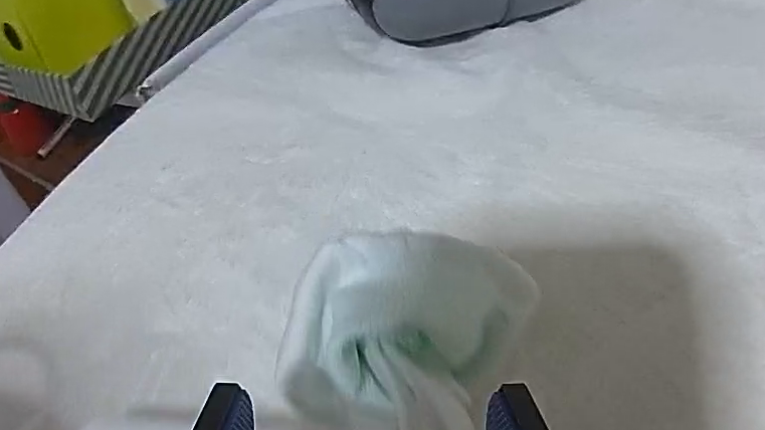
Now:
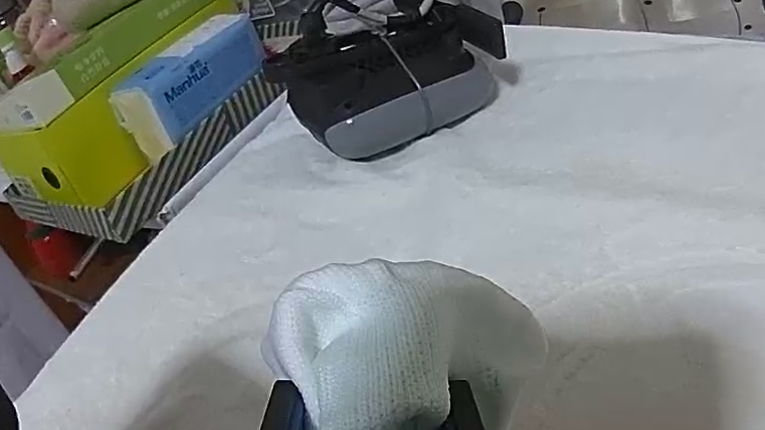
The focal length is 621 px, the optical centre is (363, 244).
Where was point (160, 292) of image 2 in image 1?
[128, 192]
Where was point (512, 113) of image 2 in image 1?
[605, 17]
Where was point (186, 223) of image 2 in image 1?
[174, 103]
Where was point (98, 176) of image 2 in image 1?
[68, 37]
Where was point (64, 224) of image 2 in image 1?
[25, 95]
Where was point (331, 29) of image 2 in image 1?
out of view
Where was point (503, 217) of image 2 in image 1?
[614, 147]
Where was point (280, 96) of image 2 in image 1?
out of view
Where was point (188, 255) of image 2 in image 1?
[170, 144]
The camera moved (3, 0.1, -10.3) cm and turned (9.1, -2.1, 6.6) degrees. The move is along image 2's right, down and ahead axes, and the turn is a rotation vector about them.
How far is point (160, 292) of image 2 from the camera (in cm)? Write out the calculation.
Match in image 1: (128, 192)
Lens distortion: too large to triangulate
Depth by eye ≈ 39.0 cm
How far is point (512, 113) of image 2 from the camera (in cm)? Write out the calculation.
Match in image 1: (605, 17)
Lens distortion: too large to triangulate
Depth by eye ≈ 41.7 cm
